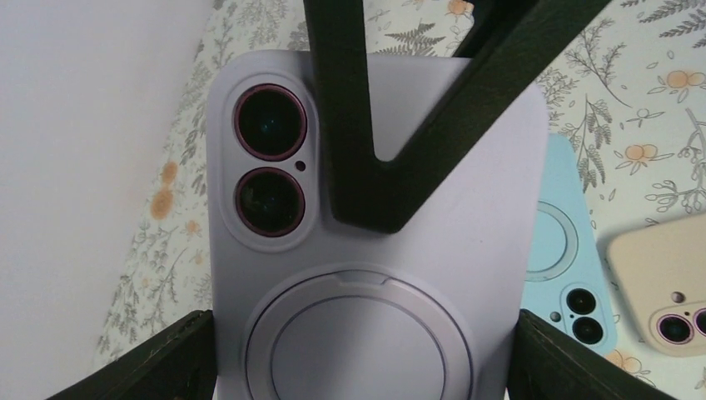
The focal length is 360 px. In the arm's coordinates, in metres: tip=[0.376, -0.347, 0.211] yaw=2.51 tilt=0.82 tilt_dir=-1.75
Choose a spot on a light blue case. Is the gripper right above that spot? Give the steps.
Light blue case: pixel (564, 268)
Going straight down, the gripper lands at: (361, 329)
Gap right in the image ≈ 0.061 m
Gap up in the image ≈ 0.026 m
Image right, in the arm's axes = (cos(yaw), sin(yaw)) = (cos(2.51), sin(2.51)) = (-0.807, 0.590)
Image up, in the arm's axes = (-sin(yaw), cos(yaw)) = (-0.590, -0.807)
Move = gap right * image right + gap up * image up = 0.061 * (-0.807, 0.590) + 0.026 * (-0.590, -0.807) = (-0.065, 0.015) m
Goal = tip + move = (0.376, -0.347) + (-0.065, 0.015) = (0.311, -0.332) m
Distance to move = sqrt((-0.065)^2 + 0.015^2) = 0.067 m
Lined up (within 0.02 m)? 0.067 >= 0.02, so no
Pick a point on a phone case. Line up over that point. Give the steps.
Phone case: pixel (655, 253)
Going straight down, the gripper lands at: (361, 329)
Gap right in the image ≈ 0.113 m
Gap up in the image ≈ 0.034 m
Image right, in the arm's axes = (cos(yaw), sin(yaw)) = (cos(2.51), sin(2.51)) = (-0.807, 0.590)
Image up, in the arm's axes = (-sin(yaw), cos(yaw)) = (-0.590, -0.807)
Move = gap right * image right + gap up * image up = 0.113 * (-0.807, 0.590) + 0.034 * (-0.590, -0.807) = (-0.111, 0.039) m
Goal = tip + move = (0.376, -0.347) + (-0.111, 0.039) = (0.265, -0.308) m
Distance to move = sqrt((-0.111)^2 + 0.039^2) = 0.118 m
Lined up before moving (within 0.02 m)? 0.118 >= 0.02, so no
